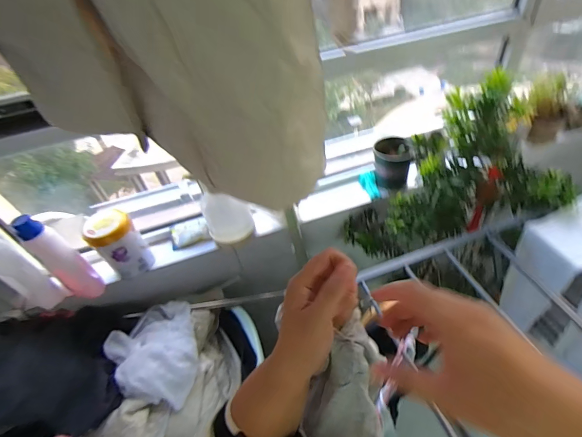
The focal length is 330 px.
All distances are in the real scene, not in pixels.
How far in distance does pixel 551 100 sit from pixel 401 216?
0.842 m

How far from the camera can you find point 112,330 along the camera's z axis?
108.8cm

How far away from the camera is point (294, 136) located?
0.330 metres

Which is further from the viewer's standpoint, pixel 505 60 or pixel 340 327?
pixel 505 60

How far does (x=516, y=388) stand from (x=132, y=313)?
3.906ft

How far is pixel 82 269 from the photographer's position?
1.020 m

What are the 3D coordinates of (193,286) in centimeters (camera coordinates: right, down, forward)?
(-33.4, 23.5, 119.8)

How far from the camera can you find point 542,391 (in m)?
0.176

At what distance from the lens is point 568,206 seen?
813 mm

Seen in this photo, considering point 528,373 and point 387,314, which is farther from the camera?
point 387,314

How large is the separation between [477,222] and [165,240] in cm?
101.4

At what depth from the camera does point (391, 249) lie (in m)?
1.232

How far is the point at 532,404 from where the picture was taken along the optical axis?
177mm

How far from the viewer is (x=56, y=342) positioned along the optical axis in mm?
904

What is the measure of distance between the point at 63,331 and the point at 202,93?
92.0 cm

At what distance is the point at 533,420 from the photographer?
0.174 metres

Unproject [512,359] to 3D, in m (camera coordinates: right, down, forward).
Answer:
(0.134, 0.085, 0.189)

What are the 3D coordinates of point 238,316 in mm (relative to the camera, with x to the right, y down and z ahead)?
(-171, 328, 1141)

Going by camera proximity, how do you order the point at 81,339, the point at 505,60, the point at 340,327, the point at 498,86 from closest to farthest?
the point at 340,327, the point at 498,86, the point at 81,339, the point at 505,60

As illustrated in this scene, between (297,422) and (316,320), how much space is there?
0.140 metres

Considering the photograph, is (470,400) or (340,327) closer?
(470,400)

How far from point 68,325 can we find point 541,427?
3.653ft

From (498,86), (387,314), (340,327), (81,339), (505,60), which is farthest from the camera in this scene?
(505,60)
